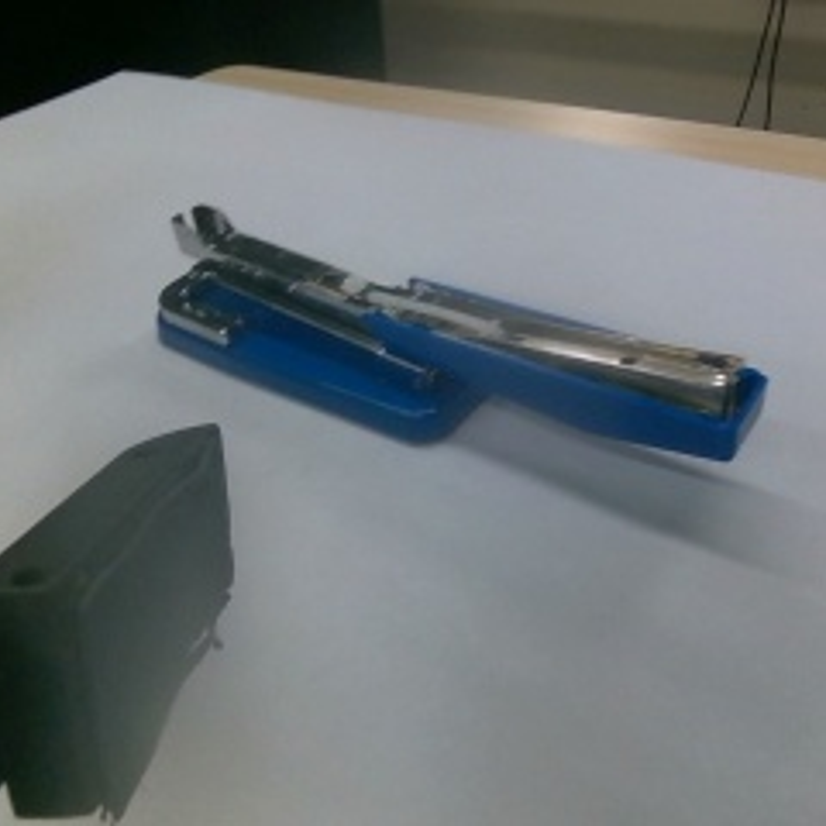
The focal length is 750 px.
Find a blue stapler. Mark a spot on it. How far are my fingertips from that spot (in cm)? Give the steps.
Where the fingertips would meet: at (526, 455), depth ≈ 11.2 cm
Blue stapler: at (394, 352), depth ≈ 22.8 cm
Forward = object depth - fingertip depth = 22.8 - 11.2 = 11.6 cm
Right of the fingertips ≈ -3.1 cm
Down from the fingertips ≈ -2.4 cm
Straight-line distance = √(forward² + right² + down²) = √(11.6² + (-3.1)² + (-2.4)²) = 12.2 cm
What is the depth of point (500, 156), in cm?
38.4
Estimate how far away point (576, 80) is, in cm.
142.4
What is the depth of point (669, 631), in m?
0.171
